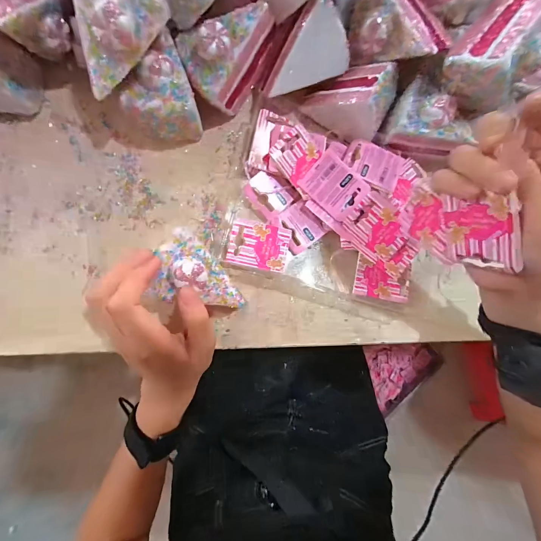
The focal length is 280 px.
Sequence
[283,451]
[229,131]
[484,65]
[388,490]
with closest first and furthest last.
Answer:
[484,65], [229,131], [283,451], [388,490]

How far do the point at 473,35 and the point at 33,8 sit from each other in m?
0.362

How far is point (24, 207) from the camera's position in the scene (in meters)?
0.265

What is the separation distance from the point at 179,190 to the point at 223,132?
78 mm

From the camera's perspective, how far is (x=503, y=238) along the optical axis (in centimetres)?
17.5

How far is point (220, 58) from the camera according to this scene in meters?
0.240

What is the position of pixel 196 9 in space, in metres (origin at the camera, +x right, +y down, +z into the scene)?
(-0.062, -0.217, 0.231)

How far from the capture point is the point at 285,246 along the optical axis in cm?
28.0

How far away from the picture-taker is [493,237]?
180 millimetres

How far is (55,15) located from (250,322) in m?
0.315

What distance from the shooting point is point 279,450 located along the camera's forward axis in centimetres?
32.7

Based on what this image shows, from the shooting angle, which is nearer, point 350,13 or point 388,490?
point 350,13

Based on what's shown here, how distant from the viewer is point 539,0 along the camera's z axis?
23.0 cm

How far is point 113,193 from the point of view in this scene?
0.277 meters

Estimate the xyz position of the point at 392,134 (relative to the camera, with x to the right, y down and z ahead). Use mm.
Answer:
(123, -136, 278)

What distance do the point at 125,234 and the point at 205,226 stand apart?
3.06 inches

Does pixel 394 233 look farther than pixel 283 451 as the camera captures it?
No

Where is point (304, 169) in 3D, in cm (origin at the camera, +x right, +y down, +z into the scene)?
(3.4, -10.2, 27.8)

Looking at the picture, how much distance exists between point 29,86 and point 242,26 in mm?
207

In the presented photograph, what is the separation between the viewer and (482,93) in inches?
9.54

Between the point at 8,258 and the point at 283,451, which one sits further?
the point at 283,451

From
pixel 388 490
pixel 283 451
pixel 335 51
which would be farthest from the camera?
pixel 388 490

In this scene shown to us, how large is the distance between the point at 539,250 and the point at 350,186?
0.499ft
